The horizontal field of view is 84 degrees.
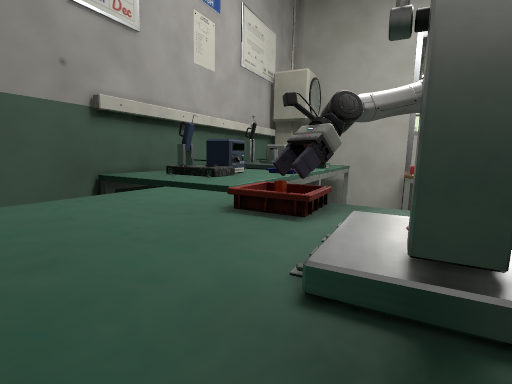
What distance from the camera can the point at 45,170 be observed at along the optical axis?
1.04 m

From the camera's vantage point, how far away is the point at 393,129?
2.83 m

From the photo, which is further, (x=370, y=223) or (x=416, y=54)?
(x=416, y=54)

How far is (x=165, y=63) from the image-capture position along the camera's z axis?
1.51 meters

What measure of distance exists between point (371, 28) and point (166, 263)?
10.803 ft

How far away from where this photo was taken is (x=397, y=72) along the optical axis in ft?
9.06

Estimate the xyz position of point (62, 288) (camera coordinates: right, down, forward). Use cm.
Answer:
(-14.8, 7.4, 21.9)

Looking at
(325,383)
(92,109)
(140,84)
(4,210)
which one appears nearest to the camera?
(325,383)

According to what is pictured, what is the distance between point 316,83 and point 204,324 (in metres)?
2.75

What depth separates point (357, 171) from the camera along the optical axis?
302.9 cm

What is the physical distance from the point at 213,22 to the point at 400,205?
236.1cm

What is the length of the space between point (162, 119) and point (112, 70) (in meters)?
0.33

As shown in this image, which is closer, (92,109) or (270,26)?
(92,109)

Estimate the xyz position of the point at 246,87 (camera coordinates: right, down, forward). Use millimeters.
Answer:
(-76, -831, 2270)

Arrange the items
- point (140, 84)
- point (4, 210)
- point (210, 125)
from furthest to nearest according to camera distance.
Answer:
point (210, 125), point (140, 84), point (4, 210)

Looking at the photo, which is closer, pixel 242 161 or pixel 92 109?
pixel 92 109

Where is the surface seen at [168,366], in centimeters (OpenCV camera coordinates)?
(-4.4, 8.7, 14.2)

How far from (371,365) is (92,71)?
1.38 m

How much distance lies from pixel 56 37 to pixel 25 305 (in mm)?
1204

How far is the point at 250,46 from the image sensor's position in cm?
224.8

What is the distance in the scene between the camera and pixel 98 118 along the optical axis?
1203 millimetres

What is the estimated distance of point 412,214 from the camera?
214 mm

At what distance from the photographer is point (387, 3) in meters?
2.74
